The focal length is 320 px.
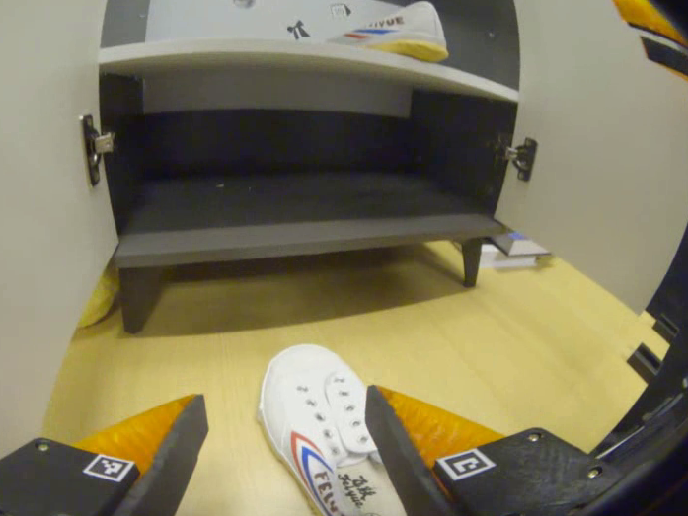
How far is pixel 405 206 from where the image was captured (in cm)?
39.6

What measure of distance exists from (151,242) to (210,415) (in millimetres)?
185

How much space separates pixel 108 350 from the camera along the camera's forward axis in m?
0.250

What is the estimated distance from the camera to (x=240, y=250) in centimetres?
25.8

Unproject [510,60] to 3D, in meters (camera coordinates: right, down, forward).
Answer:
(0.239, -0.280, 0.295)

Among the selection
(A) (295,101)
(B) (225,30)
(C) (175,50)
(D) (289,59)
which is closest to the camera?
(C) (175,50)

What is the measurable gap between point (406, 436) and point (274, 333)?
0.247 meters

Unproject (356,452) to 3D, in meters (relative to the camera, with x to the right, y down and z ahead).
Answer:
(0.017, 0.160, 0.190)

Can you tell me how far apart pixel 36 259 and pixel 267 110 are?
0.444 metres

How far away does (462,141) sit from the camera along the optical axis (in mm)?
434

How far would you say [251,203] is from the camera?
1.148 ft

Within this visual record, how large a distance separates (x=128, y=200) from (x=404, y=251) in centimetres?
41.7

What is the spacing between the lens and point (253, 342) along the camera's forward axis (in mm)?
309

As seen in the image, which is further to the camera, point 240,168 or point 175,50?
point 240,168

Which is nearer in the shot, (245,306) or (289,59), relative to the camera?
(289,59)

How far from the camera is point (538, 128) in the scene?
296 mm

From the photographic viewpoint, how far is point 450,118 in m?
0.446

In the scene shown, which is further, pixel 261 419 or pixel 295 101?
pixel 295 101

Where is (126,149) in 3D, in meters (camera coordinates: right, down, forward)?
(-0.250, -0.143, 0.284)

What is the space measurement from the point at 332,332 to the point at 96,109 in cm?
33.4

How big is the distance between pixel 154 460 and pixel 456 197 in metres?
0.489

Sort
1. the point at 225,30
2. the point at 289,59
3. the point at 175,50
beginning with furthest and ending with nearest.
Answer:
the point at 225,30 > the point at 289,59 > the point at 175,50

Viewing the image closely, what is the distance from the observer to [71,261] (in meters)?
0.142
